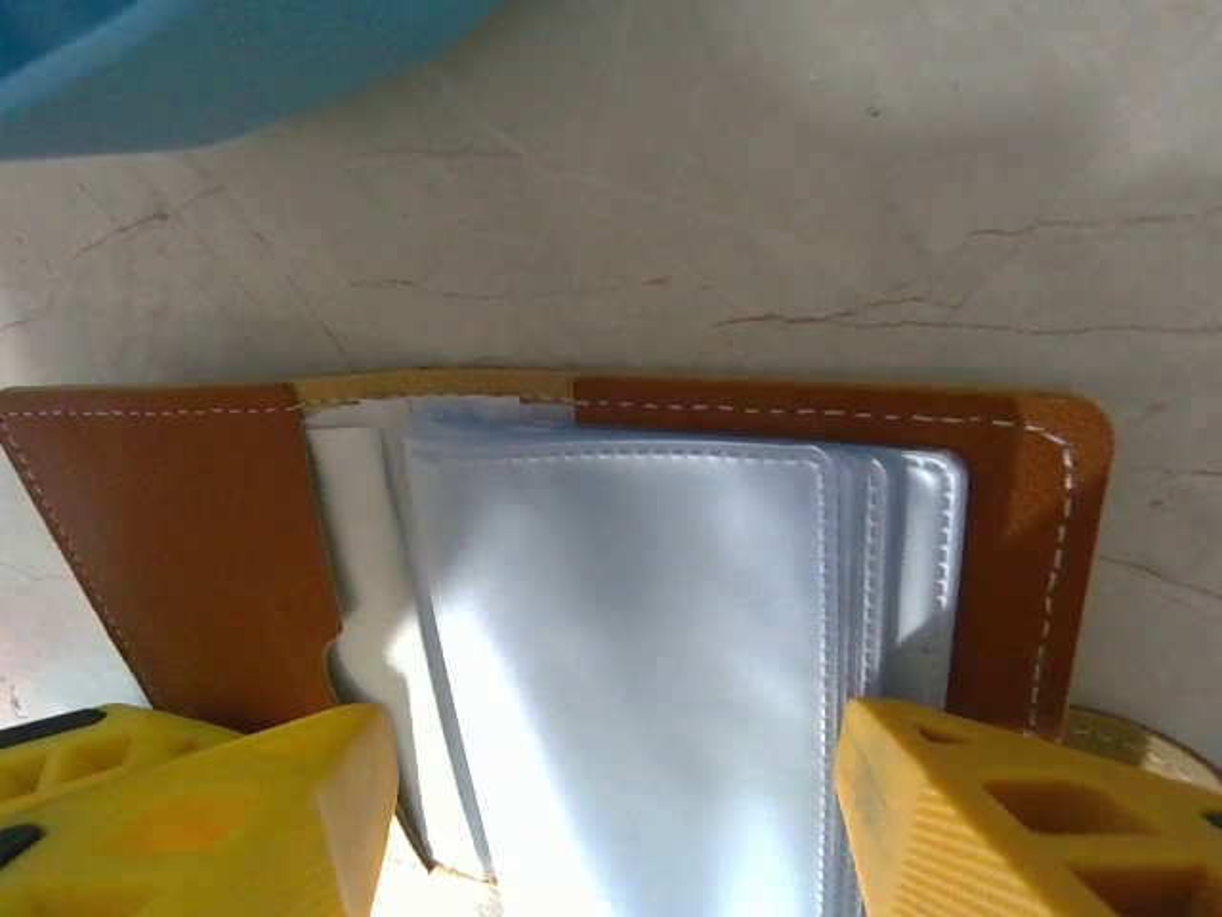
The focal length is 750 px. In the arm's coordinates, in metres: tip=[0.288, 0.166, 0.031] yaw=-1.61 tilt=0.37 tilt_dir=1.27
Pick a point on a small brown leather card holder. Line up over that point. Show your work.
Small brown leather card holder: pixel (172, 495)
Where the gripper would land: (642, 691)
Gap right in the picture ~ -0.078 m
Gap up in the picture ~ 0.020 m
Picture right, in the arm's axes = (cos(yaw), sin(yaw)) = (cos(-1.61), sin(-1.61)) = (-0.039, -0.999)
Picture up, in the arm's axes = (-sin(yaw), cos(yaw)) = (0.999, -0.039)
Move = gap right * picture right + gap up * picture up = -0.078 * (-0.039, -0.999) + 0.020 * (0.999, -0.039) = (0.023, 0.077) m
New position = tip + move = (0.288, 0.166) + (0.023, 0.077) = (0.311, 0.243) m
Distance to move = sqrt(0.023**2 + 0.077**2) = 0.080 m
Lined up before moving (within 0.02 m)? 0.080 >= 0.02, so no
